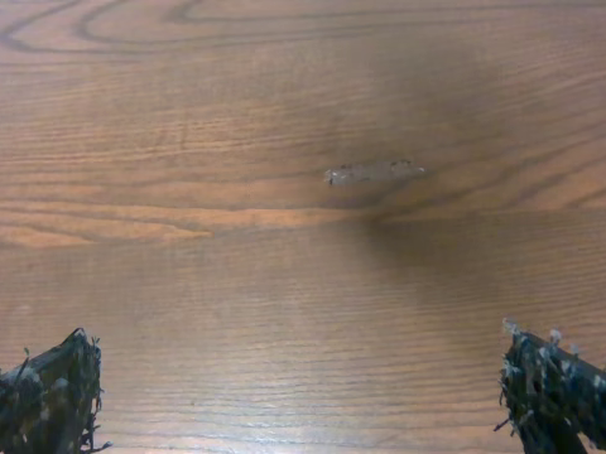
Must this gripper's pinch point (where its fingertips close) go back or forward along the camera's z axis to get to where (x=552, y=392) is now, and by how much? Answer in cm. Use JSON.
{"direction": "back", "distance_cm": 1.9}

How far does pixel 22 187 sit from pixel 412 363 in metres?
0.374

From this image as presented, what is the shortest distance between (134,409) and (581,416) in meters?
0.307

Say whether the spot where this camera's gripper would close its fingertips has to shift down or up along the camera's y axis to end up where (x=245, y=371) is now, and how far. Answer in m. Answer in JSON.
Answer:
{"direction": "down", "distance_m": 0.073}

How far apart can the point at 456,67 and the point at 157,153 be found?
0.924ft

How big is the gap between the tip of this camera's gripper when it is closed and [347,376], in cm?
21.7

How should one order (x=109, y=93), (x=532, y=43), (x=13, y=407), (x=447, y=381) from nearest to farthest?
(x=13, y=407)
(x=447, y=381)
(x=532, y=43)
(x=109, y=93)

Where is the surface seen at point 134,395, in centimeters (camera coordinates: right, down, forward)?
(-12.7, 12.7, 30.4)

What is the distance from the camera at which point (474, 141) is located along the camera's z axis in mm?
345

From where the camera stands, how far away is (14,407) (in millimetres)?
70

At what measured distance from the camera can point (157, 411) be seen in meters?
0.299

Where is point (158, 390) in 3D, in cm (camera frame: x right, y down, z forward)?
(-10.9, 12.3, 30.4)

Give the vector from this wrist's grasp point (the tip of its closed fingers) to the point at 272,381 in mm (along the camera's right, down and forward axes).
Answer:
(-20, 79, 204)

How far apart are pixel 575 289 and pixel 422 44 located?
0.804ft

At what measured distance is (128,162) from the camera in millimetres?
370

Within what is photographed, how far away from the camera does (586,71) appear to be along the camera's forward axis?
1.170 ft

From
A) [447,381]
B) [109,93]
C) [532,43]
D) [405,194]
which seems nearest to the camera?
[447,381]

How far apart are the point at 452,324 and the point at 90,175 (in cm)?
33.3

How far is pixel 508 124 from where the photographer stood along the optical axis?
0.347 meters

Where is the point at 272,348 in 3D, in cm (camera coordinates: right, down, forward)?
(-2.3, 9.1, 30.7)

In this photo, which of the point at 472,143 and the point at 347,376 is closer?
the point at 347,376

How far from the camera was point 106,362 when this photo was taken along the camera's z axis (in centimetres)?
31.4

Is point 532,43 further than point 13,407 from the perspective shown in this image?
Yes

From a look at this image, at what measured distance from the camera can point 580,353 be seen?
0.943ft

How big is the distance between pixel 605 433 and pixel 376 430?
0.245 metres

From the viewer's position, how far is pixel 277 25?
0.404 metres

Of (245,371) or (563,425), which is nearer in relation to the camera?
(563,425)
